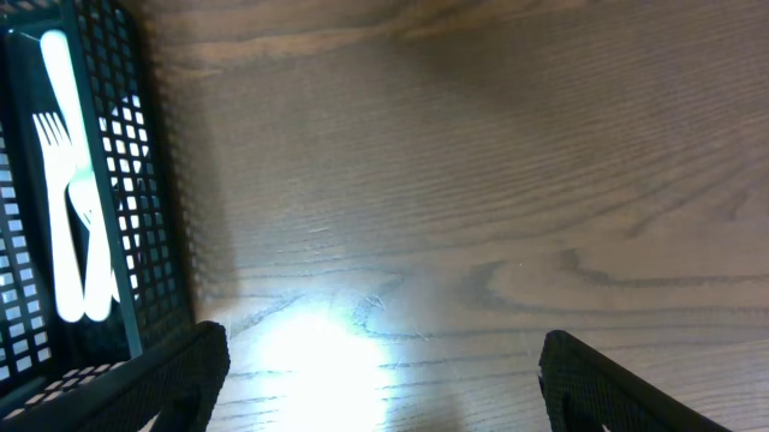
Counting only the direction the gripper points, the black basket at pixel [52, 347] is ahead of the jaw tips by 152 mm.
The separation between the fingertips and the white fork at pixel [54, 142] measures 323 mm.
Relative to my fingers, the black basket at pixel [52, 347] is on my left.
